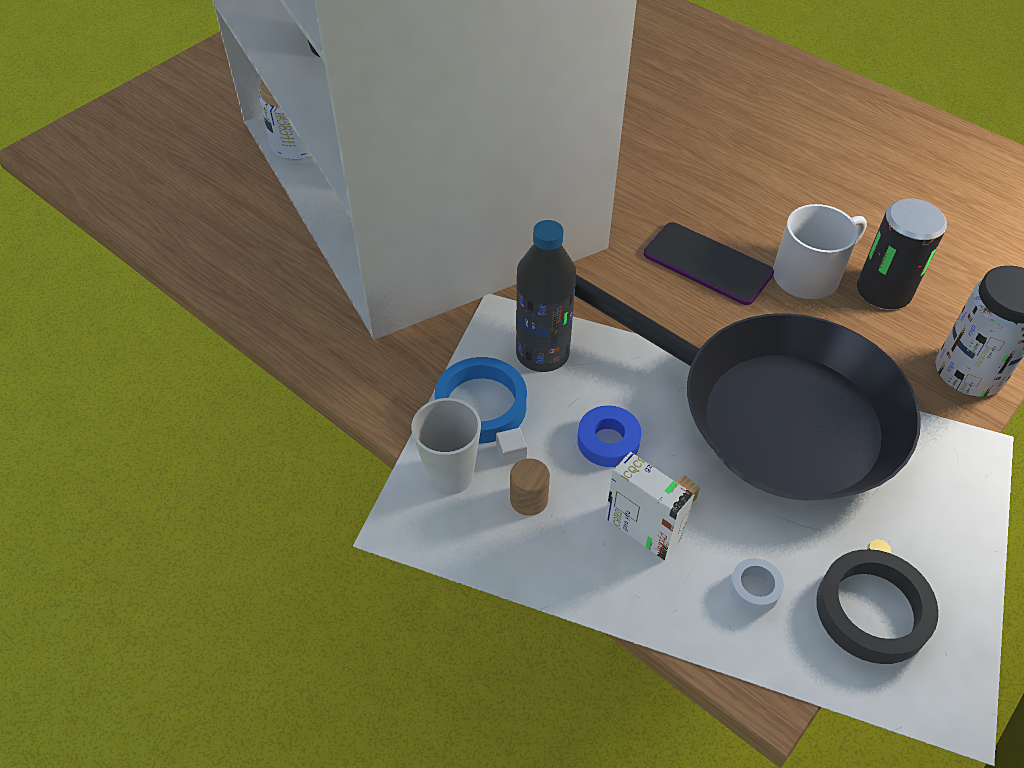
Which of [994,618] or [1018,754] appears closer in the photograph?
[994,618]

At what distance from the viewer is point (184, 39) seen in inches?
112.67

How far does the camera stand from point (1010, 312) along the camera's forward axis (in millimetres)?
964

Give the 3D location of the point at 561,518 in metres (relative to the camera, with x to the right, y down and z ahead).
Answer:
(0.050, 0.135, 0.970)

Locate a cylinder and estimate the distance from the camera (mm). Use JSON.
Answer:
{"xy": [529, 486], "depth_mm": 937}

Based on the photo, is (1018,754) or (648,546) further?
(1018,754)

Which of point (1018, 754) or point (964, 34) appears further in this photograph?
point (964, 34)

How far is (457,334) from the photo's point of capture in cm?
112.1

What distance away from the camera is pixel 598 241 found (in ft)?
3.90

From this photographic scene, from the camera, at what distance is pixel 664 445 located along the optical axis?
1.02 metres

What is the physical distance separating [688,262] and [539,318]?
0.866 ft

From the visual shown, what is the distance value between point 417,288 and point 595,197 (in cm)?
23.5

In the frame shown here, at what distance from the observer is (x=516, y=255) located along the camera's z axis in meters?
1.13

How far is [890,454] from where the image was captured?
3.266ft

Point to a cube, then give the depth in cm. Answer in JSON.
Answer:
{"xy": [511, 446], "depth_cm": 99.2}

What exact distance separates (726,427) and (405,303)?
0.38 metres

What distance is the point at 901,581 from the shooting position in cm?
91.6

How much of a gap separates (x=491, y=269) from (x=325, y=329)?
206 millimetres

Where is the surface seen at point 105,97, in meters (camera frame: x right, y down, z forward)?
(-0.587, -0.414, 1.394)
